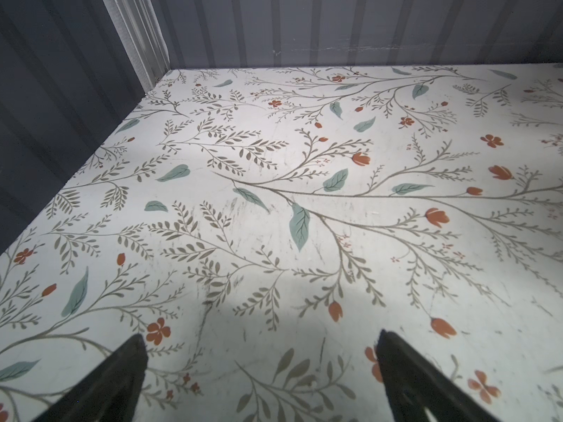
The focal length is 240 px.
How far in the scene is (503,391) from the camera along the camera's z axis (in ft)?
0.397

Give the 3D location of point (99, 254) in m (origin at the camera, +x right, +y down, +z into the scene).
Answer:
(-0.141, 0.031, 0.171)

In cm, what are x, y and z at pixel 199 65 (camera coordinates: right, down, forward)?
(-14.4, -23.7, 40.1)

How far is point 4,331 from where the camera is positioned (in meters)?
0.139

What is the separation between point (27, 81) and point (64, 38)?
0.073m

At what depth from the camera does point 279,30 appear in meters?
0.350

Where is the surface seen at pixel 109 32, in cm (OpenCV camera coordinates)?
(-24.7, -23.9, 31.9)

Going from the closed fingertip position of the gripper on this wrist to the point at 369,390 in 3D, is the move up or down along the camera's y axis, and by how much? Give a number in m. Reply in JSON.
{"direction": "down", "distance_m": 0.033}

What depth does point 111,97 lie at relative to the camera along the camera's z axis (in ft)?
1.083

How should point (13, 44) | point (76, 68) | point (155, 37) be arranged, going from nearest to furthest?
1. point (13, 44)
2. point (76, 68)
3. point (155, 37)

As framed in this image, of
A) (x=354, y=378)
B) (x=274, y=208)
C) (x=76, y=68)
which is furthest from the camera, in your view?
(x=76, y=68)

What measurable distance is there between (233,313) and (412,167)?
18.2 centimetres

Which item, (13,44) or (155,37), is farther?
(155,37)

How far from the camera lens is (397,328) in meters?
0.138

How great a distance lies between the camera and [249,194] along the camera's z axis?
20.1 cm

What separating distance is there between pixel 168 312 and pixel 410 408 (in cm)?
13.1

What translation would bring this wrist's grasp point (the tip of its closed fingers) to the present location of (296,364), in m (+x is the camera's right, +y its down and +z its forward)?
(0.016, 0.026, 0.035)

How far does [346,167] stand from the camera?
0.706 feet

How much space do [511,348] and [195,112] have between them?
32.6 centimetres

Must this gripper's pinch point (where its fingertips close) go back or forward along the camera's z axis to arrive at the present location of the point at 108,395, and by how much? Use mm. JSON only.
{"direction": "back", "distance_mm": 26}

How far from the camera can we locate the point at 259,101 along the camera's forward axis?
0.290 meters

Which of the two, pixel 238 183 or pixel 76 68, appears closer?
pixel 238 183

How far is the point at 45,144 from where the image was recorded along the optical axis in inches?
9.72

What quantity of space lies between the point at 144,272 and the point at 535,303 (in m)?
0.241

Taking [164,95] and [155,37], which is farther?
[155,37]

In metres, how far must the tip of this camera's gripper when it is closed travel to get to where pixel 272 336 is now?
0.046

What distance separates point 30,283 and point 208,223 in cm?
13.4
